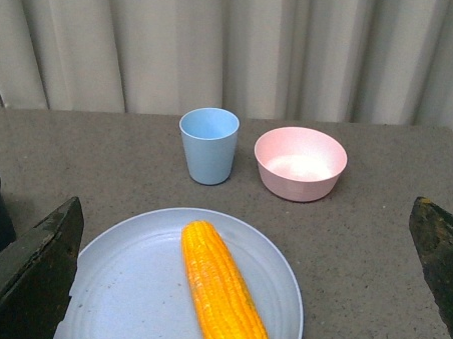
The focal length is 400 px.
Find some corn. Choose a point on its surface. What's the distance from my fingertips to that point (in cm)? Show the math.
Where the fingertips would meet: at (237, 207), depth ≈ 10.0 cm
Corn: at (220, 287), depth ≈ 34.1 cm
Forward = object depth − fingertip depth = 34.1 − 10.0 = 24.1 cm
Right of the fingertips ≈ 0.5 cm
Down from the fingertips ≈ 12.3 cm
Straight-line distance = √(forward² + right² + down²) = √(24.1² + 0.5² + 12.3²) = 27.1 cm
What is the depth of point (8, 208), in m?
0.509
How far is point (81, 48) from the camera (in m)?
0.650
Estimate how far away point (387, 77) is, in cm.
65.7
